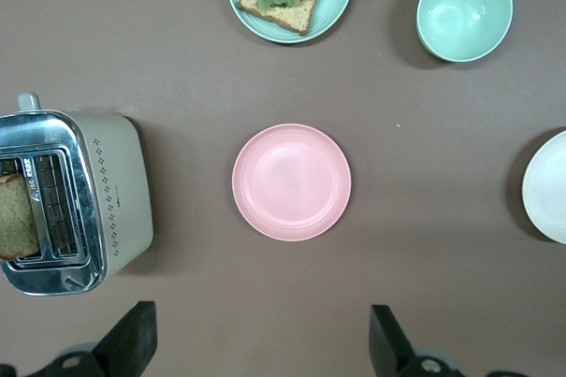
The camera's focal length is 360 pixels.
(1) What's the camera depth reading for the toaster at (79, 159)?
Solution: 46.5 cm.
(2) In the wrist cam, what up/down offset separates the end effector's pointing axis from the toaster?
Solution: 7.2 cm up.
(3) Is the toaster left or right of the gripper, and by how much?
Solution: 25.8 cm left.
